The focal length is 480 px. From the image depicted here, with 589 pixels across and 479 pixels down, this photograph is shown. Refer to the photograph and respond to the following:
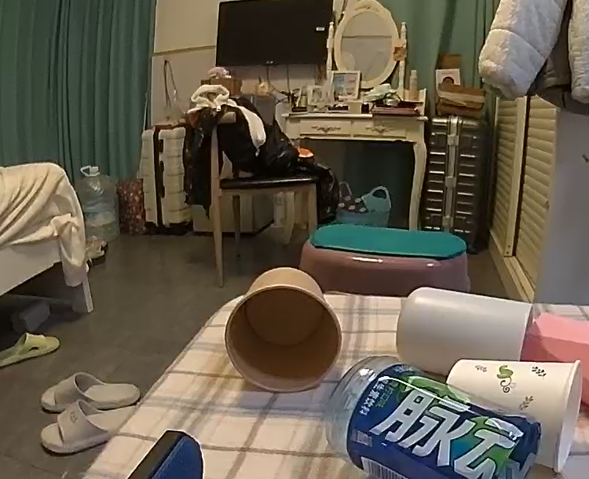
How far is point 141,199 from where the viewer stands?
3.039m

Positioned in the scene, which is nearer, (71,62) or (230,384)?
(230,384)

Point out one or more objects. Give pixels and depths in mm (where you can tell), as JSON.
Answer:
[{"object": "pink hexagonal cup", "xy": [586, 363]}, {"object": "floral paper cup", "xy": [515, 403]}, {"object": "white plastic cup", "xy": [464, 328], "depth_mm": 337}]

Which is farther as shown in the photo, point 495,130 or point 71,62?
point 71,62

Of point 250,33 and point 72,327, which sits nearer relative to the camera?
point 72,327

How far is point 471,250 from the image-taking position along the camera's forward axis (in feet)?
8.051

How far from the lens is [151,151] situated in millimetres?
2882

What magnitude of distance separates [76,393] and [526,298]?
1.485 m

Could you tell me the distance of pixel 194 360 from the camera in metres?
0.426

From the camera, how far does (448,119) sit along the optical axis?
2342 millimetres

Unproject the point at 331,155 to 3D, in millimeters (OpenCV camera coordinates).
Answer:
(203, -484, 2747)

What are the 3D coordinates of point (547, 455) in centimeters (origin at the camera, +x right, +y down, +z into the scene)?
(14.4, 12.4, 23.1)

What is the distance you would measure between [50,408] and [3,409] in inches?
7.53

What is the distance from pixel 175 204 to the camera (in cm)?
291.7

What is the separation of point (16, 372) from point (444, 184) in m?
2.112

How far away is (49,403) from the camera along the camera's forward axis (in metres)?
1.192

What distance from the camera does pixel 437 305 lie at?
1.187ft

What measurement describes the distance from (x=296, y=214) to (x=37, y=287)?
60.10 inches
